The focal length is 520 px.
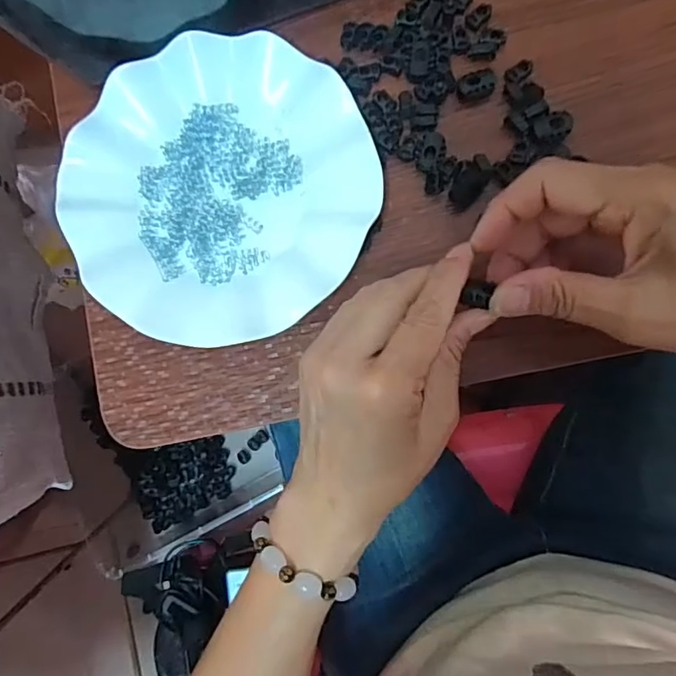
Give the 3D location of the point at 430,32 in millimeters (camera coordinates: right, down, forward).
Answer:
(55, -185, 319)

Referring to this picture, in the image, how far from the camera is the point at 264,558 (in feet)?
0.85

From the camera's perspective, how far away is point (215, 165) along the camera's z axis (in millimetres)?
321

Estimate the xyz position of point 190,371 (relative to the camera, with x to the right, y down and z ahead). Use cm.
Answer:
(-9.2, 2.1, 31.8)

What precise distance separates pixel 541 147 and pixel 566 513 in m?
0.28

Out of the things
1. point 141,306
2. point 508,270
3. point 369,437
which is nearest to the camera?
point 369,437

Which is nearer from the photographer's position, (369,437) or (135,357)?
(369,437)

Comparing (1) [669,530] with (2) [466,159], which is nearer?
(2) [466,159]

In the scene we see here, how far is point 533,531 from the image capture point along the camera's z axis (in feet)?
1.38

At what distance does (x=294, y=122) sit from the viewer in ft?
1.03

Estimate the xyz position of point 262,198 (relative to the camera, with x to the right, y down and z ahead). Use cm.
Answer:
(-4.7, -8.6, 31.8)

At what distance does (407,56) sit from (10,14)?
0.22 m

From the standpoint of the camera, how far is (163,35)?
1.001ft

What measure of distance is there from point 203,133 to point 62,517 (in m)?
0.71

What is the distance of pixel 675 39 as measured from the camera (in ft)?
1.03

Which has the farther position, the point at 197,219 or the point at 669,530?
the point at 669,530

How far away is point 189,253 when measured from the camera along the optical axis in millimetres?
315

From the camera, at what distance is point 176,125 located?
0.32 metres

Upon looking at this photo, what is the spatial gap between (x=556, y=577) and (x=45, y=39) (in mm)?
476

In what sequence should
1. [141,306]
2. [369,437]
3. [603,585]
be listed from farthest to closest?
[603,585]
[141,306]
[369,437]

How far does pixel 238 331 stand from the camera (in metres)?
0.30

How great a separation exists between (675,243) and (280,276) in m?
0.19

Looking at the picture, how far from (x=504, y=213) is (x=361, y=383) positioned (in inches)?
4.06
